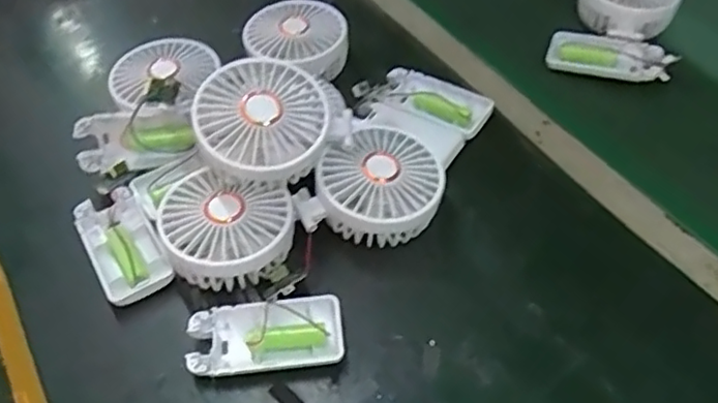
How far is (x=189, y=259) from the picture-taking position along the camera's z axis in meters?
0.41

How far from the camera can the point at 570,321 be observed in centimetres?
41.3

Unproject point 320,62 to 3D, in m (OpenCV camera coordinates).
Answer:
(-0.033, -0.118, 0.544)

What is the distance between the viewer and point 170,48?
0.54 metres

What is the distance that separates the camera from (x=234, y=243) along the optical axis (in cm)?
42.5

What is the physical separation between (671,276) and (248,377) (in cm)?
28.4

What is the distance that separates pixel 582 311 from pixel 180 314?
263 millimetres

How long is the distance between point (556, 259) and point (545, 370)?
0.08 m

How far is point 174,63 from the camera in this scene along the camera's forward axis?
1.714ft

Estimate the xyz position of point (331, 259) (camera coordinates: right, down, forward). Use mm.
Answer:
(-19, 40, 441)

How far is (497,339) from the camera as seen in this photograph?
1.348 feet

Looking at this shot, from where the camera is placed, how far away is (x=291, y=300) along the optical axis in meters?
0.41

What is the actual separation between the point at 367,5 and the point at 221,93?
24.7cm

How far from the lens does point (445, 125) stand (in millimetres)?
515

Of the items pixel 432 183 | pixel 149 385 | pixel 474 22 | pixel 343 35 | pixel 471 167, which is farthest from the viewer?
pixel 474 22

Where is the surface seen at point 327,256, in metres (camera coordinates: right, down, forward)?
(-0.022, 0.038, 0.442)

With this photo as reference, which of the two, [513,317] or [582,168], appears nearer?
[513,317]

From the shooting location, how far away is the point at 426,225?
45.8 cm

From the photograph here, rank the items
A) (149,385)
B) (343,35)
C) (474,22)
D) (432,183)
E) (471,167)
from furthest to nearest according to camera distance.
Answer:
(474,22), (343,35), (471,167), (432,183), (149,385)

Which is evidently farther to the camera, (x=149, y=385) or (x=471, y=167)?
(x=471, y=167)

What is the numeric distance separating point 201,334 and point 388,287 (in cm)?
12.5

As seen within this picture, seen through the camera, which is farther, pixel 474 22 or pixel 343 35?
pixel 474 22

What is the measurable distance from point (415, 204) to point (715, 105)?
29.5cm
